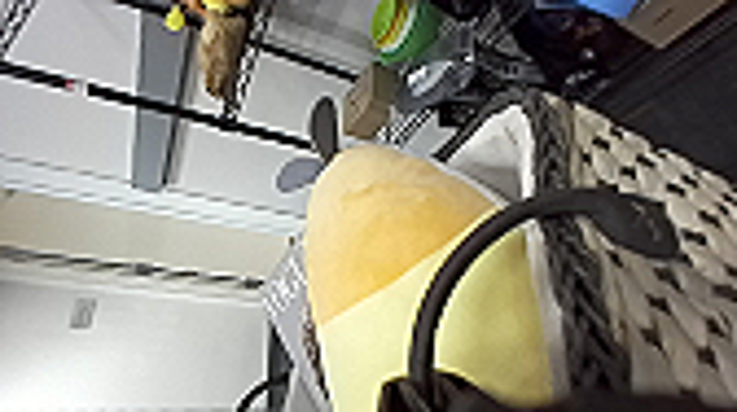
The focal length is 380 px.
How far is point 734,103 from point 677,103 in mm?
80

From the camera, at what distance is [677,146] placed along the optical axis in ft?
2.149

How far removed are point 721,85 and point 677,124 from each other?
7.8cm

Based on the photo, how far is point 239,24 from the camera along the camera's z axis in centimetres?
71.0

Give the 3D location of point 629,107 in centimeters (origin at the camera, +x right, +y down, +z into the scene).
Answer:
(53.1, -20.0, 74.4)

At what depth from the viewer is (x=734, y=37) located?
2.014ft

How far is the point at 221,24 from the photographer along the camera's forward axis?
0.692 m

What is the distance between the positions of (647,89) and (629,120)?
0.061m

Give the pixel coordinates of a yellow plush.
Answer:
(383, 252)

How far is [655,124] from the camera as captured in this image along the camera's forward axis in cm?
69.6

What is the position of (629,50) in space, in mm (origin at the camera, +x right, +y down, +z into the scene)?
(546, -320, 765)

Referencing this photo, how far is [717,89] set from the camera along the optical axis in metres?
0.621

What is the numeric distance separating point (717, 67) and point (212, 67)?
0.870 metres

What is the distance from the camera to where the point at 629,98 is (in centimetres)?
74.8

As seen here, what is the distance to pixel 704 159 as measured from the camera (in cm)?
61.9
